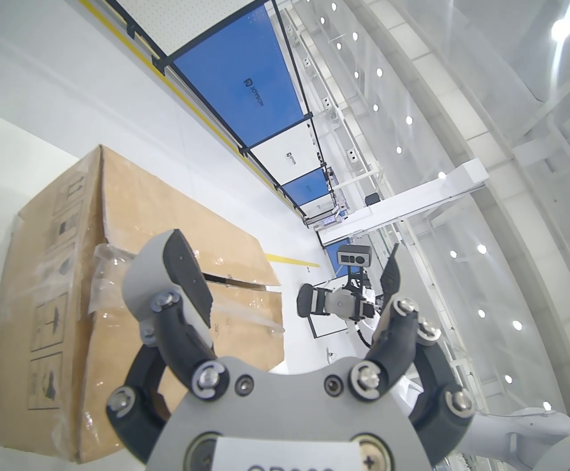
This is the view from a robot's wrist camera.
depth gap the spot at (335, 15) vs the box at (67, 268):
5.20 metres
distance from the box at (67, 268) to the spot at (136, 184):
0.10 metres
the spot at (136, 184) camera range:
0.21 metres
